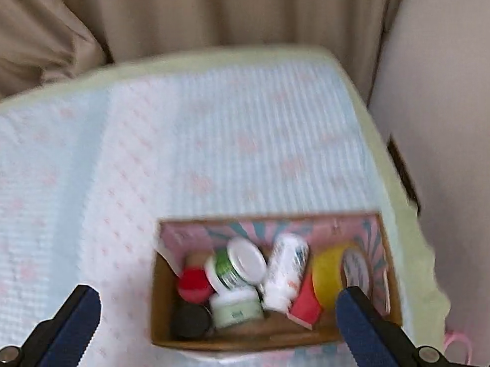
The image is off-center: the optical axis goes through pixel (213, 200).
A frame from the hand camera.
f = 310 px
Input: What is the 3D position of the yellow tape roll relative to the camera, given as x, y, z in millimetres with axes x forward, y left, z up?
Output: (363, -154, -92)
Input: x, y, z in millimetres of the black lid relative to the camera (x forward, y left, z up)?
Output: (395, 35, -157)
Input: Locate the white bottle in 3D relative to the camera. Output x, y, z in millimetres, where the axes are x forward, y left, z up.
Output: (399, -94, -89)
